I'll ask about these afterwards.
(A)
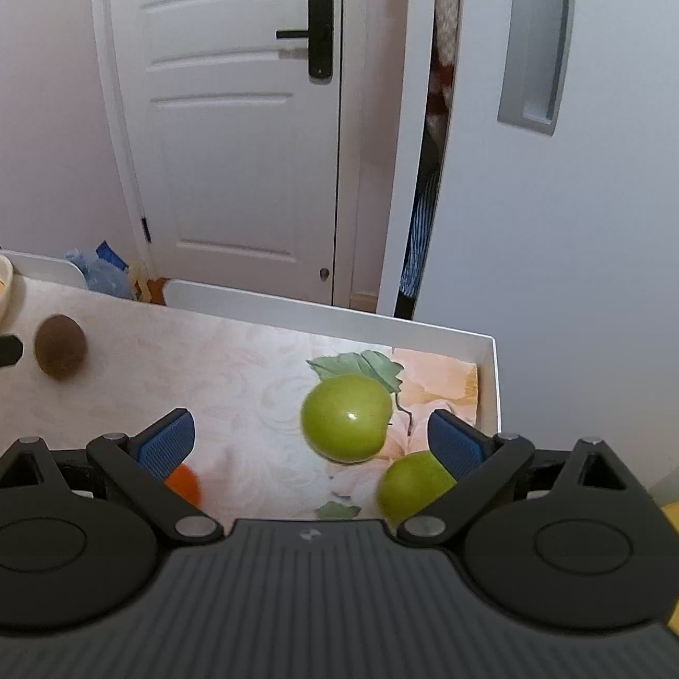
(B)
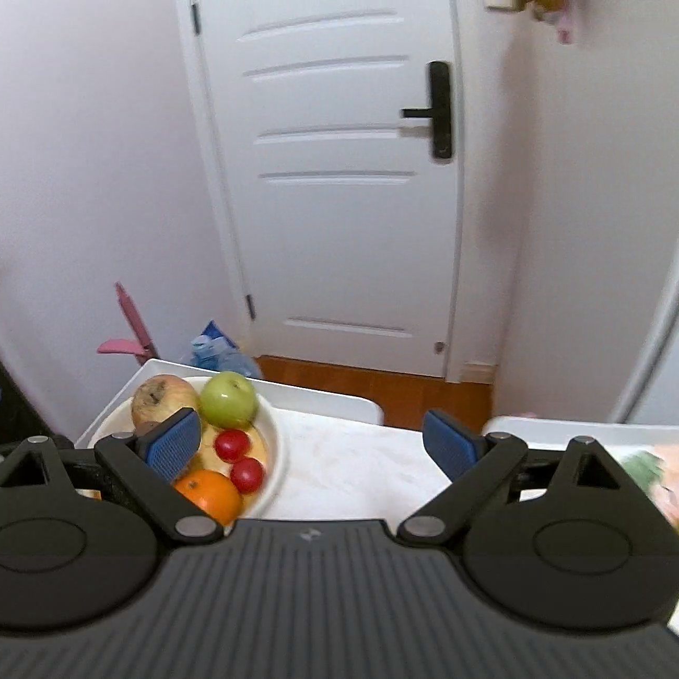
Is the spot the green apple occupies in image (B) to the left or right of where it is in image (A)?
left

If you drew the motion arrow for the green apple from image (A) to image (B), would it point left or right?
left

